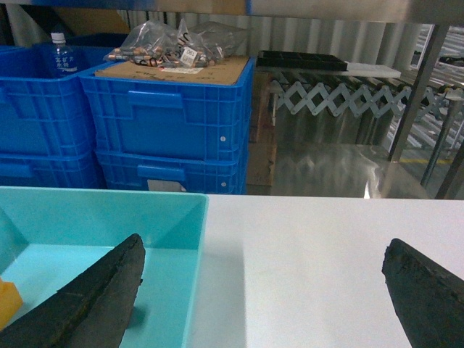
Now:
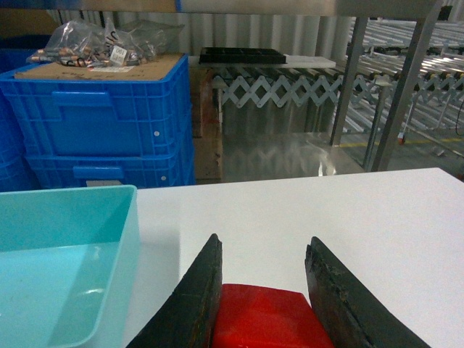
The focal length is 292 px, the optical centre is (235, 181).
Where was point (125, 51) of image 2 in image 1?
[195, 52]
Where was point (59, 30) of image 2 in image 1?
[136, 30]
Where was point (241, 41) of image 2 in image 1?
[299, 46]
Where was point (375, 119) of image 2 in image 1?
[440, 137]
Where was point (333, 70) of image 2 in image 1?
[398, 81]
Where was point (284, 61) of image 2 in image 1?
[345, 69]
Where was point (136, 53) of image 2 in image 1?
[205, 55]
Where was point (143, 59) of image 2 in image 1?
[211, 61]
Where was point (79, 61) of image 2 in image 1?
[151, 60]
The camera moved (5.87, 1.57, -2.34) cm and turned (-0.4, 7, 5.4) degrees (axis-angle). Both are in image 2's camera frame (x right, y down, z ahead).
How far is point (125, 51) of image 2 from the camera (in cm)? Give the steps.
Match in image 1: (195, 52)
Lens distortion: small
Corrected for the turn = (195, 52) rotated by (0.4, -7, -5.4) degrees = (145, 52)
Parallax in x = 145 - 125 = 20 px
Pixels from centre = 145 - 235 = -90 px
Depth = (focal length * move right - pixels from centre * move ahead) / parallax = (292 * 5.87 - (-90) * (-2.34)) / 20 = (1714.04 - 210.6) / 20 = 1503.44 / 20 = 75.2 cm
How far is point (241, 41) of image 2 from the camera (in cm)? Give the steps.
Match in image 1: (299, 46)
Lens distortion: small
Corrected for the turn = (299, 46) rotated by (0.4, -7, -5.4) degrees = (250, 42)
Parallax in x = 250 - 241 = 9 px, too small to triangulate
Depth: about 200.9 cm
